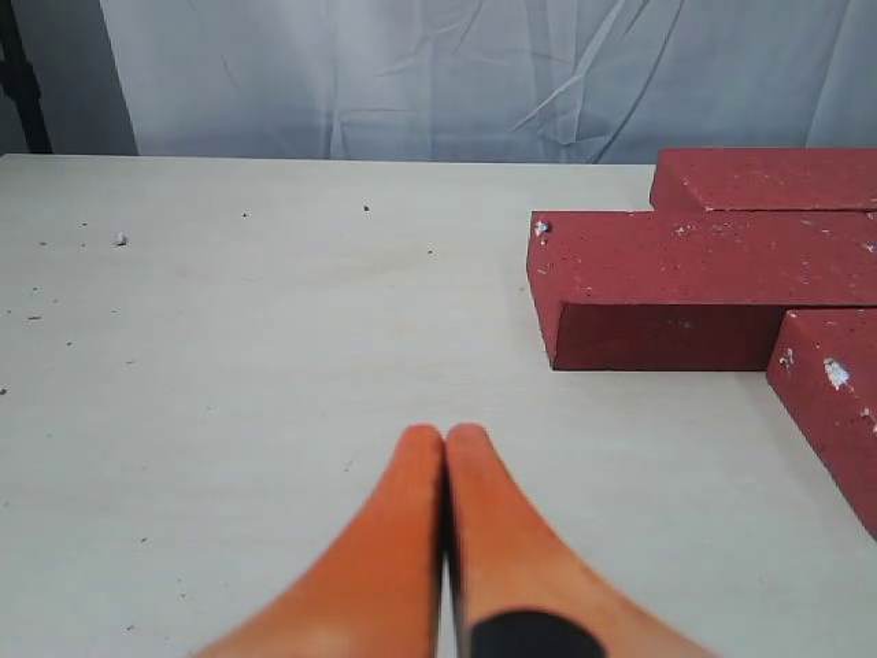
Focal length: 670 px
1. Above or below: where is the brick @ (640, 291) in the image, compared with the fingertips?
Above.
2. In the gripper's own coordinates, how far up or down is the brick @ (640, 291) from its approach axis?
Down by 6.2 cm.
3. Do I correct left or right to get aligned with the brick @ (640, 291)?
right
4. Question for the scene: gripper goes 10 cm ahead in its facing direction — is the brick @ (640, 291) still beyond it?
Yes.
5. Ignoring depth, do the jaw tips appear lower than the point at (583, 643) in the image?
No.
